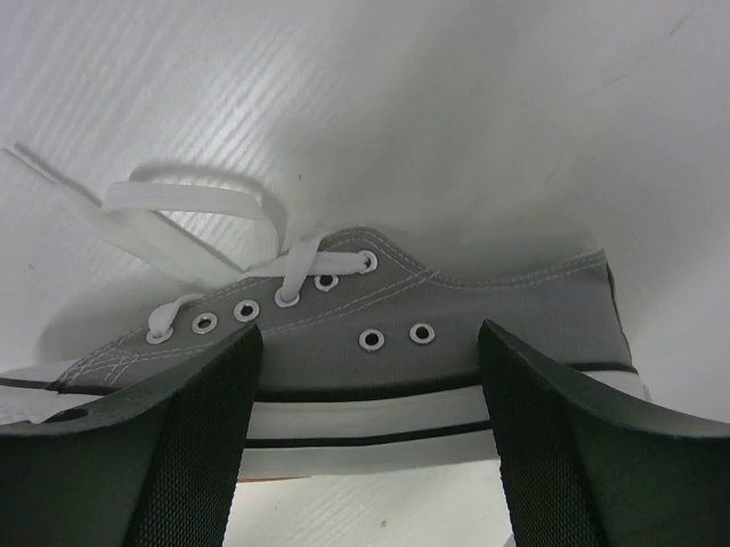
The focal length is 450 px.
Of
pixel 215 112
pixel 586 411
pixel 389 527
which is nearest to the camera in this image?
pixel 586 411

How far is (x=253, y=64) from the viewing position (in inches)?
5.88

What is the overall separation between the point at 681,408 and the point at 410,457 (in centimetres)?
17.3

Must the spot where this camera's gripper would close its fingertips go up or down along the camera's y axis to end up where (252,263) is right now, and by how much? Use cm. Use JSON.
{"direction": "up", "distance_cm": 2.3}

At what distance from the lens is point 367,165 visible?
16.6 cm

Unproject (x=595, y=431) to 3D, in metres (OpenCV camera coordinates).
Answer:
(0.035, 0.025, 0.070)

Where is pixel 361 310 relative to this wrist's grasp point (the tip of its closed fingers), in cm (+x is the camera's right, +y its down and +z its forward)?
(-0.2, -0.6, 0.8)

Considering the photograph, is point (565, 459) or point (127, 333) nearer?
point (565, 459)

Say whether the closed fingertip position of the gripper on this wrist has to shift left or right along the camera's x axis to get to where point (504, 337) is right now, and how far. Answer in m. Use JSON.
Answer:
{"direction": "right", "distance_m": 0.039}

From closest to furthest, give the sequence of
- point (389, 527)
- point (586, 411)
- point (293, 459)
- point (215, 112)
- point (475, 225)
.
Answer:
point (586, 411) → point (293, 459) → point (215, 112) → point (475, 225) → point (389, 527)

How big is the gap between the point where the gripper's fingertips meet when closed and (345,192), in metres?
0.055

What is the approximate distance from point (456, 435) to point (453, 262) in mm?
74

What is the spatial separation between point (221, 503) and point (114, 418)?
51 mm

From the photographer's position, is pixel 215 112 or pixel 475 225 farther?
pixel 475 225

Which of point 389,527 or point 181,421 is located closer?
point 181,421

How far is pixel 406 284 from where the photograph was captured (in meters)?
0.166

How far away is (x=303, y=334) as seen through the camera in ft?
0.497

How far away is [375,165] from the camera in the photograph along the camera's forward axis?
0.166 meters

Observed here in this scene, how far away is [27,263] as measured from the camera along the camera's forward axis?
17.6 centimetres

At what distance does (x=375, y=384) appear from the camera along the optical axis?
138 millimetres

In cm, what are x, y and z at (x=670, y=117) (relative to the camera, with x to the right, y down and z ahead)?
(11.0, -5.8, 16.3)

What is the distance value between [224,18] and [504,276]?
0.140 metres

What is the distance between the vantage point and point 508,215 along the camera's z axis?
0.580 ft

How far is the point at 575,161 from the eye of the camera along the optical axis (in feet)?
0.553

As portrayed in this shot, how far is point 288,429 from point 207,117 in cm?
10.9

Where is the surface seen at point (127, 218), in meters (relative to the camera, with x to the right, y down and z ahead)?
(-0.093, -0.022, 0.170)

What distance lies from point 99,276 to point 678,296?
247 mm
